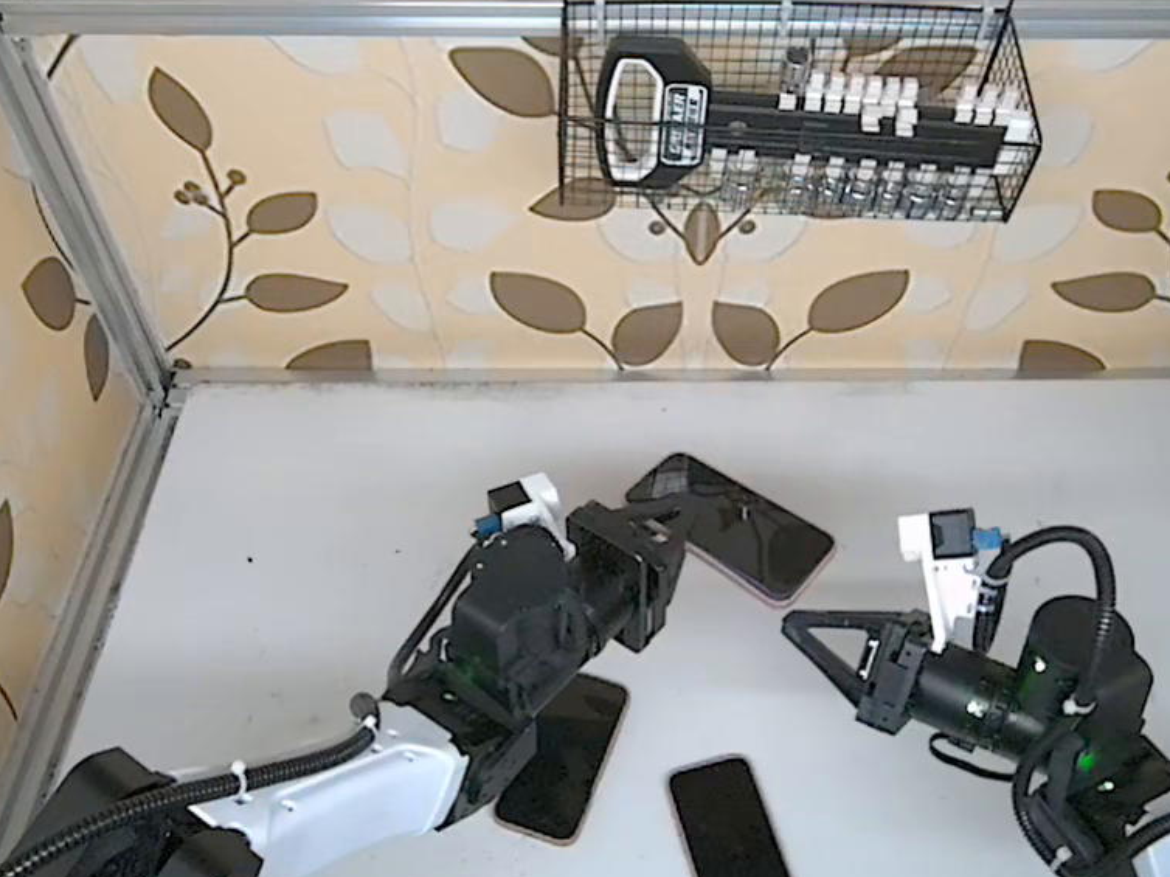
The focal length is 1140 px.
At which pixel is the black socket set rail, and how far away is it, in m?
(661, 120), 0.851 m
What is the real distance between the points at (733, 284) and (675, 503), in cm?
43.3
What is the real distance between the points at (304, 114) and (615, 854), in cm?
69.6
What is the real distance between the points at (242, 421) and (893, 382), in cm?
69.6
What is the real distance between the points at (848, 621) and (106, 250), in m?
0.823
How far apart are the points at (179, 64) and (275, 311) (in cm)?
28.0
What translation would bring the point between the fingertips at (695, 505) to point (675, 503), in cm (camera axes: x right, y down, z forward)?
-1.5, -0.1, -1.1
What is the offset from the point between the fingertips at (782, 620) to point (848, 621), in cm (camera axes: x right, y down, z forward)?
3.9, -0.3, -3.5
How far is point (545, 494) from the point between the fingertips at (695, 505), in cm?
10.9
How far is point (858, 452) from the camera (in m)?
1.192
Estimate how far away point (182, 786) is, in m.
0.499
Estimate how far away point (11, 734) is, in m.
1.015
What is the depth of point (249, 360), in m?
1.259
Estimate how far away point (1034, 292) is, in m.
1.177
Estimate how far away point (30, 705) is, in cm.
104.1
